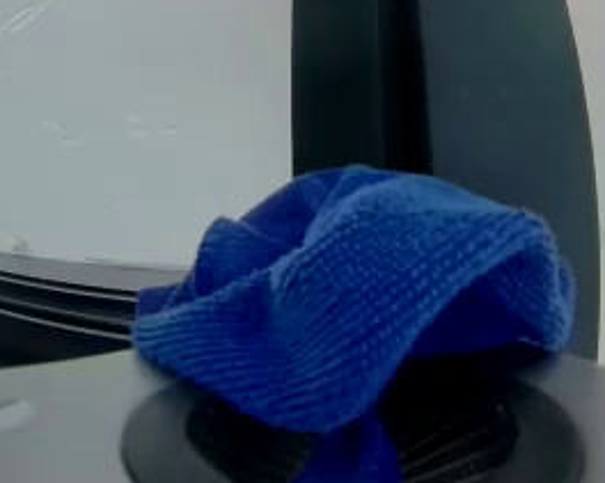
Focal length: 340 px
Depth to the spot at pixel (583,28), please. (Unit: centimetres)
Answer: 16.0 cm
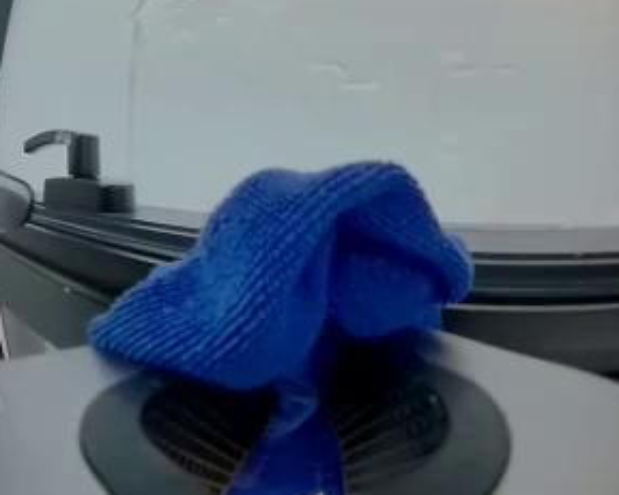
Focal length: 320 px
Depth to the spot at pixel (351,65), please. (Unit: centimetres)
Answer: 17.3 cm
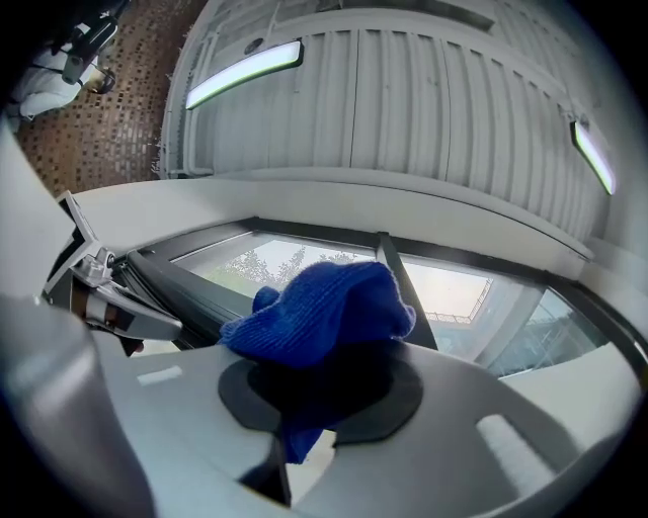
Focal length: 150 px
Depth to the spot at pixel (429,227), please. (Unit: centimetres)
Answer: 83.6 cm
